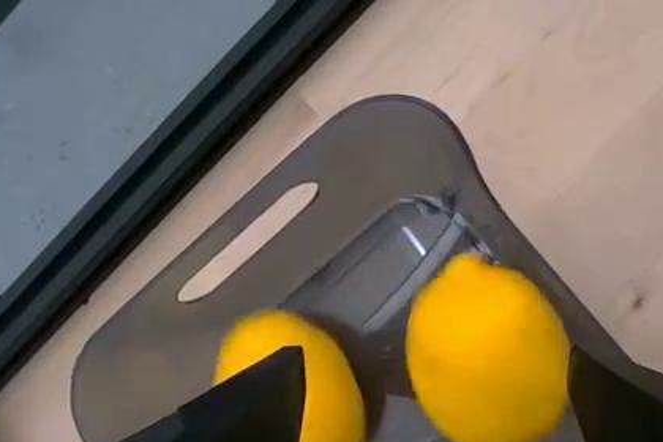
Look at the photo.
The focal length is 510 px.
Operator: How wide is the lemon at (486, 341) where the fingers would close on it?
Robot: Roughly 2.3in
Operator: I'd like the distance from the camera to the lemon at (486, 341).
Robot: Roughly 6.0in
